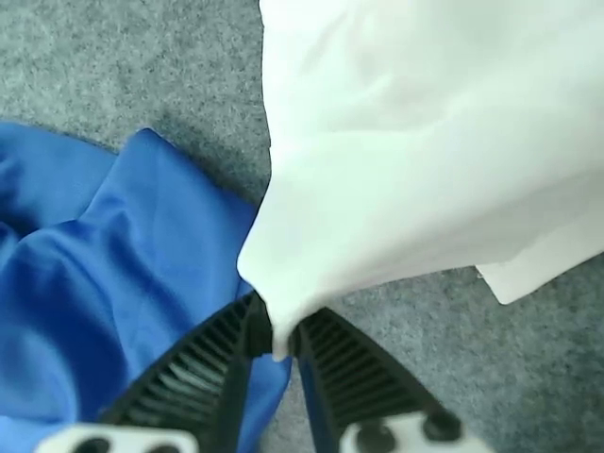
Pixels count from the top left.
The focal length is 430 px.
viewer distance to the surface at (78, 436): 7 cm.
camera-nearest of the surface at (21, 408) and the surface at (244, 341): The surface at (244, 341).
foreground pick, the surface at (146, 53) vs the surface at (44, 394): The surface at (44, 394).
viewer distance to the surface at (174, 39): 18 cm.
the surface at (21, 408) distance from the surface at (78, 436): 12 cm.
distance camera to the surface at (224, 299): 16 cm.
